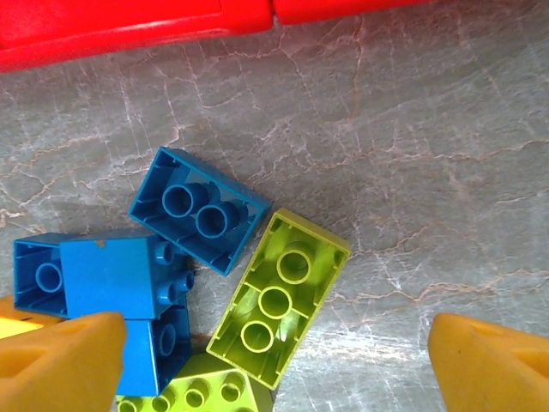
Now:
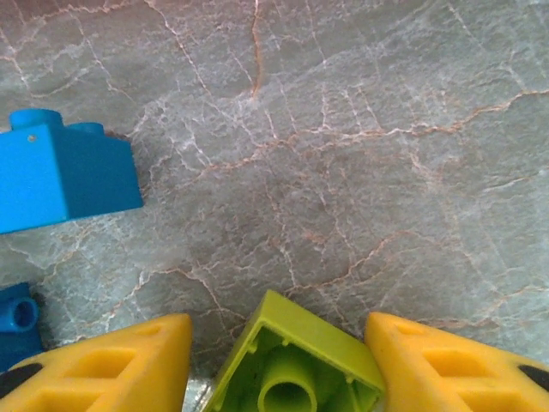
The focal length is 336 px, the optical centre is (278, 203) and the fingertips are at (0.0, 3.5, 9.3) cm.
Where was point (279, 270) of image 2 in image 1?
[350, 238]
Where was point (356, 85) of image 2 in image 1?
[418, 123]
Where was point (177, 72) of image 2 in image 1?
[300, 101]
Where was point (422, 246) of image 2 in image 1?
[449, 234]
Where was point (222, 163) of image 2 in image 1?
[322, 164]
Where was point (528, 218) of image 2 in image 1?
[526, 224]
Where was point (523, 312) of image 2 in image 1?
[514, 286]
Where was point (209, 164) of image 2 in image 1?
[313, 163]
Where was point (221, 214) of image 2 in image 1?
[317, 197]
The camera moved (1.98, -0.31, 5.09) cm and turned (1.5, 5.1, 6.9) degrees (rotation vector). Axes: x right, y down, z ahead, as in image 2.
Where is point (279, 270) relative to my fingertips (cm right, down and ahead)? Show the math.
Match in image 1: (350, 238)
Lens distortion: small
Without the rotation = (350, 238) rotated by (-1.5, -5.1, -6.9) degrees = (324, 239)
Parallax in x = 324 - 279 = 45 px
Pixels from centre = 324 - 278 = 46 px
Depth = (focal length · move right - pixels from centre · move ahead) / parallax = (336 · 1.98 - 46 · 5.09) / 45 = (665.28 - 234.14) / 45 = 431.14 / 45 = 9.6 cm
Right of the camera = (x - centre x) · depth / focal length = (279 - 278) · 9.6 / 336 = 0.0 cm
Down from the camera = (y - centre y) · depth / focal length = (270 - 203) · 9.6 / 336 = 1.9 cm
Offset = (right, down, depth) - fingertips = (0.0, 1.9, 9.6) - (0.0, 3.5, 9.3) = (0.0, -1.6, 0.3) cm
Is that point where the fingertips would close? maybe
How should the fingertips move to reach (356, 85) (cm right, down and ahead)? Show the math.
Match in image 1: (418, 123)
Lens distortion: small
Without the rotation = (418, 123) rotated by (-1.5, -5.1, -6.9) degrees = (374, 121)
Parallax in y = 121 - 85 = 36 px
Pixels from centre = 121 - 203 = -82 px
Depth = (focal length · move down - pixels from centre · move ahead) / parallax = (336 · (-0.31) - (-82) · 5.09) / 36 = (-104.16 - (-417.38)) / 36 = 313.22 / 36 = 8.7 cm
Right of the camera = (x - centre x) · depth / focal length = (356 - 278) · 8.7 / 336 = 2.0 cm
Down from the camera = (y - centre y) · depth / focal length = (85 - 203) · 8.7 / 336 = -3.1 cm
Offset = (right, down, depth) - fingertips = (2.0, -3.1, 8.7) - (0.0, 3.5, 9.3) = (2.0, -6.6, -0.6) cm
Is that point where the fingertips would close? no
